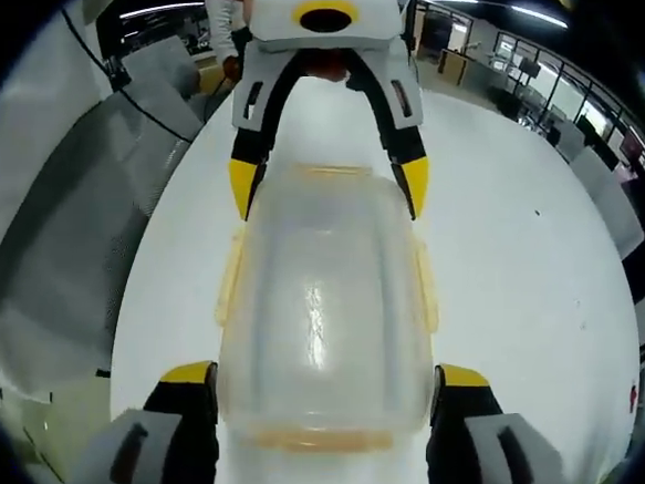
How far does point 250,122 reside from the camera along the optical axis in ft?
0.448

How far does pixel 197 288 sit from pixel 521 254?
386 millimetres

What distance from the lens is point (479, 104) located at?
293.0cm

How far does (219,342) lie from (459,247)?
258 millimetres

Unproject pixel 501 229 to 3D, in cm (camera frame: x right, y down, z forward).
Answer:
(24.3, -2.0, 24.8)

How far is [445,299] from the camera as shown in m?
0.194

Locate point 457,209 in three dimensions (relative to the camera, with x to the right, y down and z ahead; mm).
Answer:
(172, -43, 260)

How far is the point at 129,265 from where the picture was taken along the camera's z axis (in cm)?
22.5

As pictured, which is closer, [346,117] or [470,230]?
[470,230]

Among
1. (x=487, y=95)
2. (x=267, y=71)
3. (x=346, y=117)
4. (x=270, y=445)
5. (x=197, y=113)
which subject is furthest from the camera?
(x=487, y=95)

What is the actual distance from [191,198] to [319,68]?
0.213 meters

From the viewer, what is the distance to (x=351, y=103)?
1.379ft

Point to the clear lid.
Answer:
[320, 290]

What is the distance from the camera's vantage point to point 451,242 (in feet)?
0.758

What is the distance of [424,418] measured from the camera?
0.093 m

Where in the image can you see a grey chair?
(89, 225)

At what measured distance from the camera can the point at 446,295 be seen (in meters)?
0.196

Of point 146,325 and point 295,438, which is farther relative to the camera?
point 146,325

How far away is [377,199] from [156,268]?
22.6 centimetres
